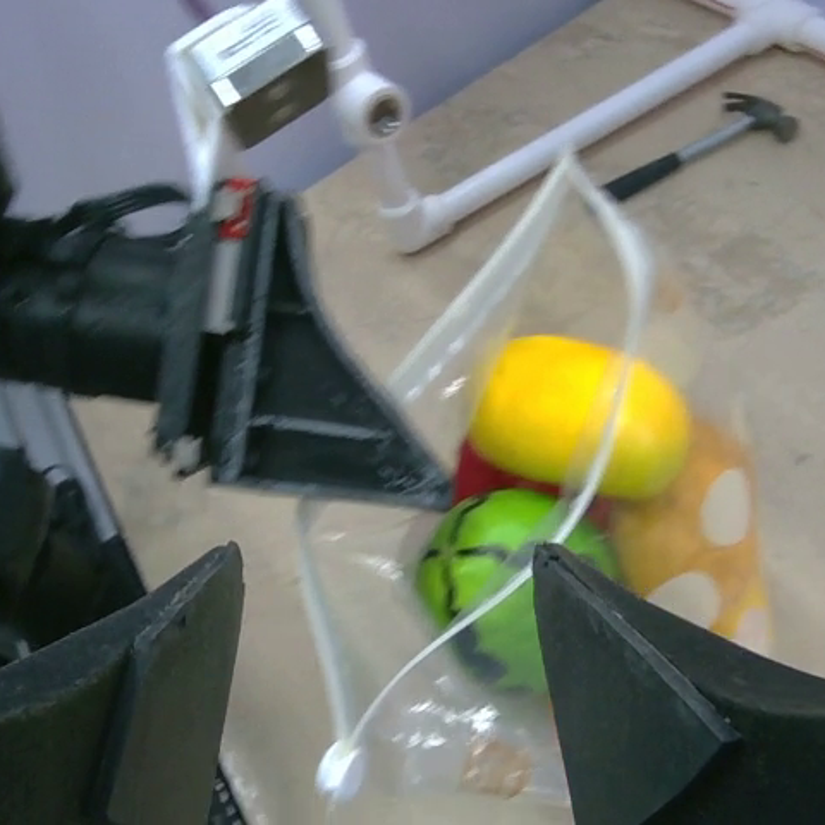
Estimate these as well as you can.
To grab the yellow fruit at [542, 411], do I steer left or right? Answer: right
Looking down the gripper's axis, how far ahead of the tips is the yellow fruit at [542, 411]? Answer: 0.118 metres
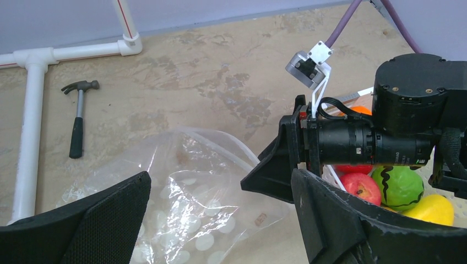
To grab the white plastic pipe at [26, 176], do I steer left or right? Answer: left
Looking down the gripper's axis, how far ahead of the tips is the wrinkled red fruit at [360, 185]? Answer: 0.115 metres
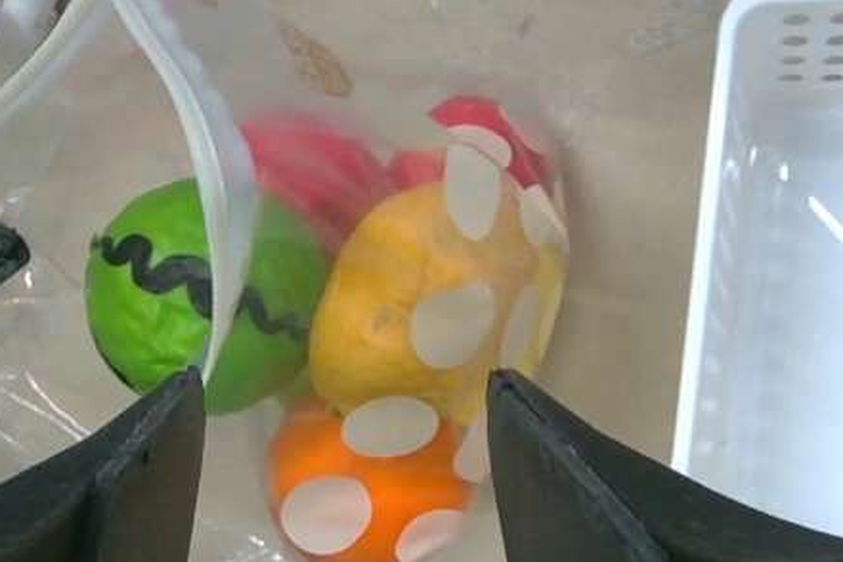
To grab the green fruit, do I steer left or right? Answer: left
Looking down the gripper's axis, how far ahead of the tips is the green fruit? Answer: 0.094 metres
